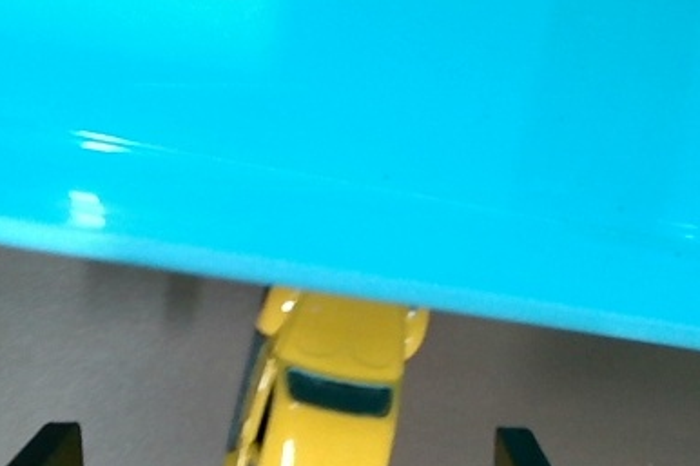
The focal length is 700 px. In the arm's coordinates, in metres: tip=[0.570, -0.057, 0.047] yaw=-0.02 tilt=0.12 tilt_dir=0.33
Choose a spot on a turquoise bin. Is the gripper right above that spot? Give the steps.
Turquoise bin: pixel (537, 38)
Spot straight below the gripper: (290, 406)
Offset right in the image ~ 0.079 m
Offset up in the image ~ 0.101 m
Image right, in the arm's axes = (cos(yaw), sin(yaw)) = (cos(-0.02), sin(-0.02)) = (1.000, -0.020)
Image up, in the arm's axes = (-sin(yaw), cos(yaw)) = (0.020, 1.000)
Move = offset right * image right + offset up * image up = 0.079 * (1.000, -0.020) + 0.101 * (0.020, 1.000) = (0.081, 0.099) m
Goal = tip + move = (0.570, -0.057) + (0.081, 0.099) = (0.651, 0.042) m
Length of the move = sqrt(0.081**2 + 0.099**2) = 0.128 m
Lined up (within 0.02 m)? 0.128 >= 0.02, so no
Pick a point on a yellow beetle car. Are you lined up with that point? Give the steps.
Yellow beetle car: pixel (314, 419)
Spot straight below the gripper: (290, 406)
Offset right in the image ~ 0.006 m
Offset up in the image ~ -0.004 m
Image right, in the arm's axes = (cos(yaw), sin(yaw)) = (cos(-0.02), sin(-0.02)) = (1.000, -0.020)
Image up, in the arm's axes = (-sin(yaw), cos(yaw)) = (0.020, 1.000)
Move = offset right * image right + offset up * image up = 0.006 * (1.000, -0.020) + (-0.004) * (0.020, 1.000) = (0.006, -0.004) m
Goal = tip + move = (0.570, -0.057) + (0.006, -0.004) = (0.576, -0.061) m
Length of the move = sqrt(0.006**2 + (-0.004)**2) = 0.007 m
Lined up (within 0.02 m)? 0.007 < 0.02, so yes
